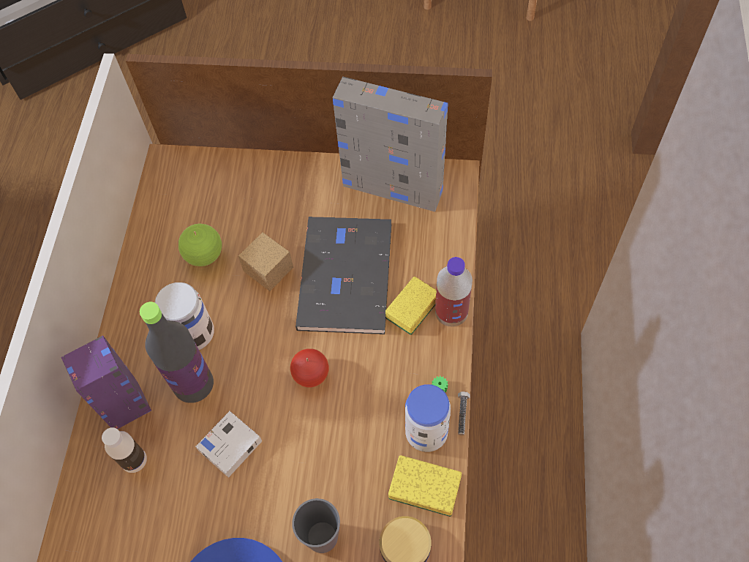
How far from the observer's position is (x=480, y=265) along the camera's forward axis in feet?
8.577

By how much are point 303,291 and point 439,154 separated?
366 mm

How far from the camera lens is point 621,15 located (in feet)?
10.144

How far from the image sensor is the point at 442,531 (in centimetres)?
142.4

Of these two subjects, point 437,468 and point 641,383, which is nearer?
point 437,468

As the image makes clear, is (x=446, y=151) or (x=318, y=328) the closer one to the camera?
(x=318, y=328)

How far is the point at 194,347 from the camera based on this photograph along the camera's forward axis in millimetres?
1433

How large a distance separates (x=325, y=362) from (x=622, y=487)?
766mm

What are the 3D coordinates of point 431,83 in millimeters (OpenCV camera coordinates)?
(114, -397, 1706)

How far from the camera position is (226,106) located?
5.992 feet

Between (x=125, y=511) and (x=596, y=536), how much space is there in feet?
3.881

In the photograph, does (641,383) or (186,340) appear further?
(641,383)

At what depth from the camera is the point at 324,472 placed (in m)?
1.480

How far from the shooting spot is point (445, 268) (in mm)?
1495

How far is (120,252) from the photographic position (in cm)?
171.1

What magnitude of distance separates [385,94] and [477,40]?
1665 millimetres

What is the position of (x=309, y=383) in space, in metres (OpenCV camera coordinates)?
(-0.117, 0.182, 1.515)

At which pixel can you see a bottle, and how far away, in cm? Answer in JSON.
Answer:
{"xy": [176, 356], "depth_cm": 138.5}
